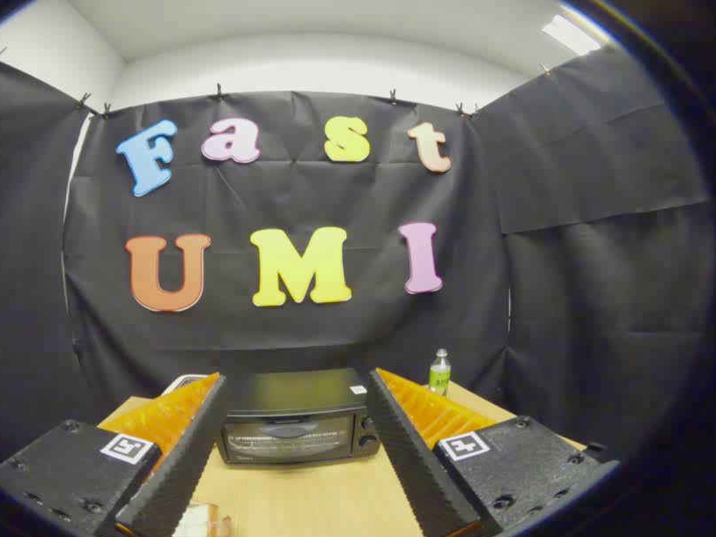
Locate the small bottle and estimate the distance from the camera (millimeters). (439, 371), 730 mm
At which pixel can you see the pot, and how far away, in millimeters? Pot not found.
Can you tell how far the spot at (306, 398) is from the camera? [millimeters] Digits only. 504
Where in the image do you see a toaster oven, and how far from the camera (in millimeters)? (295, 419), 433 mm
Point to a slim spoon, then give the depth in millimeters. Not in view.
